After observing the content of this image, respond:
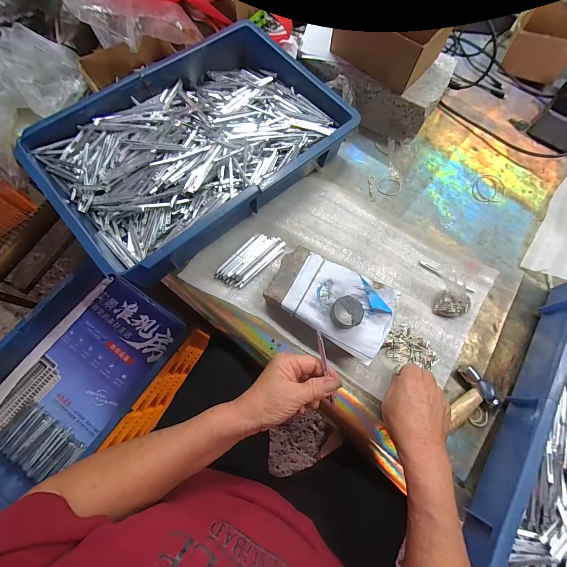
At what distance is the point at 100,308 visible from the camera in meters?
0.639

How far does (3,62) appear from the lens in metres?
0.434

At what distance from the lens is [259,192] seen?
38.2 cm

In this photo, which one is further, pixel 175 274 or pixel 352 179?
pixel 352 179

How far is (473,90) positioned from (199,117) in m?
0.533

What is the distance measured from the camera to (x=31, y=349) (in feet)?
1.930

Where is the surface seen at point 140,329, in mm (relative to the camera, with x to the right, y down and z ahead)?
(-325, 105, 635)

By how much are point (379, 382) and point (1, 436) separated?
2.302 ft

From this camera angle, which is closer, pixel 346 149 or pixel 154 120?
pixel 154 120

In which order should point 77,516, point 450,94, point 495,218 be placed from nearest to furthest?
point 77,516
point 495,218
point 450,94

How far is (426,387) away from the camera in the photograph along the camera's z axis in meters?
0.330

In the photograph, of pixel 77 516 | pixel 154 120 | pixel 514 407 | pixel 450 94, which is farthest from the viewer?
pixel 450 94

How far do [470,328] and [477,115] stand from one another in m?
0.416

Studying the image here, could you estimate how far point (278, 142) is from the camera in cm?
44.0

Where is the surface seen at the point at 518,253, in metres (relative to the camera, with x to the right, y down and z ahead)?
(0.377, -0.048, 0.447)

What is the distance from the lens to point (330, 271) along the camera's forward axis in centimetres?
38.2

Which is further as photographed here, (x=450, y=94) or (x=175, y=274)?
(x=450, y=94)

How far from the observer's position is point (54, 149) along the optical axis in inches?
15.66

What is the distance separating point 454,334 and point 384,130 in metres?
0.363

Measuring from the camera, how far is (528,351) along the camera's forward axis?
1.296 ft

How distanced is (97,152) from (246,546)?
0.500 meters

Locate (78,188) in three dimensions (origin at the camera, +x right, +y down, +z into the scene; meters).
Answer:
(-0.281, -0.129, 0.381)

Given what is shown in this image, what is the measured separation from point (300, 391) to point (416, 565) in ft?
0.590
